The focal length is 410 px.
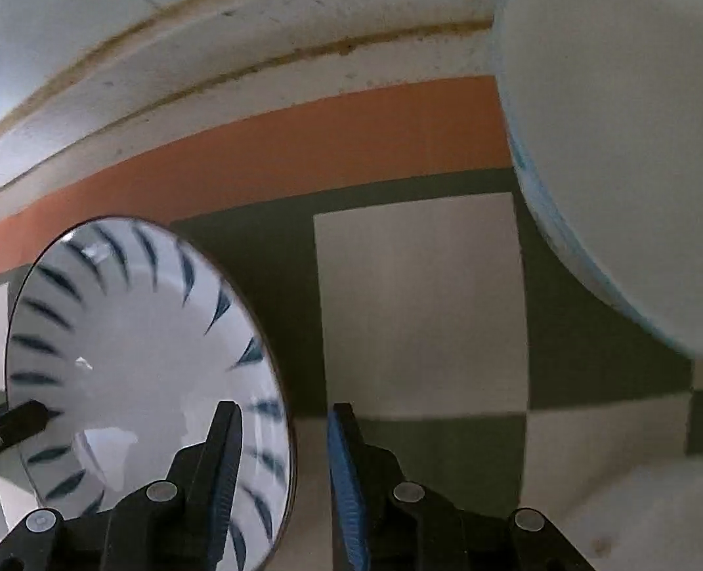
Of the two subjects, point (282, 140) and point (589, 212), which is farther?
point (282, 140)

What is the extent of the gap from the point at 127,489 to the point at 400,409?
149mm

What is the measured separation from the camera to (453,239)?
0.144m

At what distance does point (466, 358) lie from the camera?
141 millimetres

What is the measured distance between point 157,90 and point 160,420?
0.163 meters

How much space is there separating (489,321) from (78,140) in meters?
0.235

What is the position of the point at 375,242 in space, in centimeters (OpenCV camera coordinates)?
(0.9, -1.6, 15.1)

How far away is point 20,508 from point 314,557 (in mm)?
254

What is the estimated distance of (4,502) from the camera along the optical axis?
20.9cm

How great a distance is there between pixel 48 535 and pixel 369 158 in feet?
0.507

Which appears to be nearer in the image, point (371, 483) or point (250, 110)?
point (371, 483)

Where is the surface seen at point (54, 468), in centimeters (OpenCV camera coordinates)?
(-16.3, 10.3, 16.5)

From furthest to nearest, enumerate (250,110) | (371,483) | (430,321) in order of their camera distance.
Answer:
1. (250,110)
2. (430,321)
3. (371,483)

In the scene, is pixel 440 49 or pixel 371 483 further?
pixel 440 49

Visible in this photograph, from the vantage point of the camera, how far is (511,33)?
8.5 centimetres

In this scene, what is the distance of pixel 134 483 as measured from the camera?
0.555ft

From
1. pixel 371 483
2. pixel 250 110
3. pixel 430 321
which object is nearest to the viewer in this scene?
pixel 371 483

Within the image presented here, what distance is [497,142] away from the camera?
14.2 centimetres

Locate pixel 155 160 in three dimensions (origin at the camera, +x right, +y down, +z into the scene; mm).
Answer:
(-94, -64, 178)

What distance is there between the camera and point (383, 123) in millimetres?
152

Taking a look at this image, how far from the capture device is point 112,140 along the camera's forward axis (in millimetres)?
186

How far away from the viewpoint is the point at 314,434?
0.152 meters

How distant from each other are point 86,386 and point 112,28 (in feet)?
0.597
